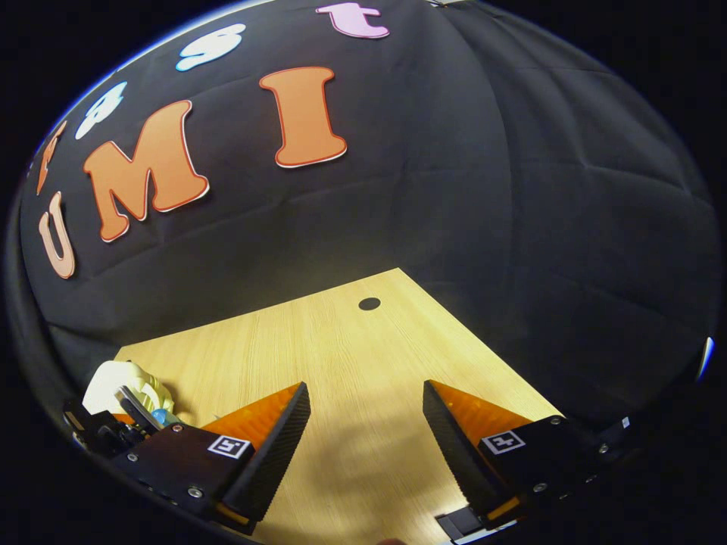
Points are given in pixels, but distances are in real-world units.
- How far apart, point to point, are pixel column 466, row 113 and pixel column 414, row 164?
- about 22.3 cm
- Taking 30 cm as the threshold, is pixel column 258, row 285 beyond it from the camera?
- yes
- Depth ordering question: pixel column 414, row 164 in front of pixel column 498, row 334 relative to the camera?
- yes
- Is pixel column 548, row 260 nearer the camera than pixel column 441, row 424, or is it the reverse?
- pixel column 441, row 424
